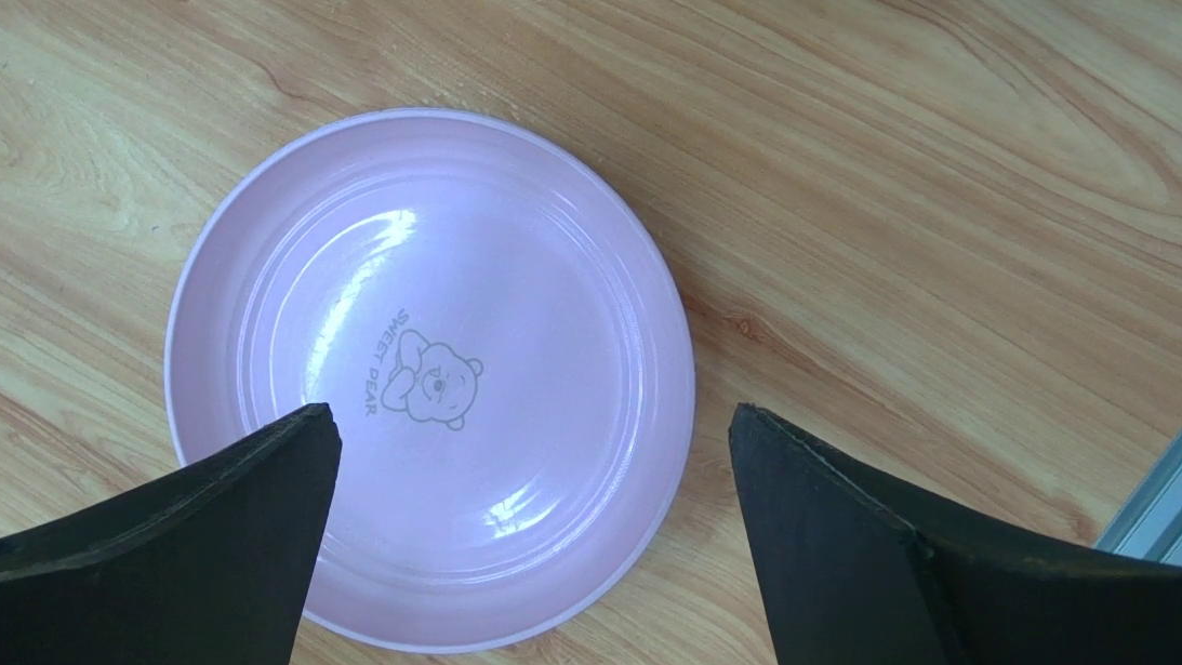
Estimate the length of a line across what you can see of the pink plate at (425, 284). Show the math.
True size ≈ 19.8 cm
Edges: (265, 163), (609, 586)
Size in pixels = √((609 - 265)² + (586 - 163)²) = 545 px
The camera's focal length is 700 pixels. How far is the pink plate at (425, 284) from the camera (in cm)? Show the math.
Distance from the camera = focal length × true size / size in pixels = 700 × 19.8 / 545 = 25.4 cm
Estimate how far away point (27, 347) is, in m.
0.305
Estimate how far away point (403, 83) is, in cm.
27.0
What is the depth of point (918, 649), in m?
0.076
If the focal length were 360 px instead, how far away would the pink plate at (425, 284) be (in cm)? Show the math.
Distance from the camera = focal length × true size / size in pixels = 360 × 19.8 / 545 = 13.1 cm
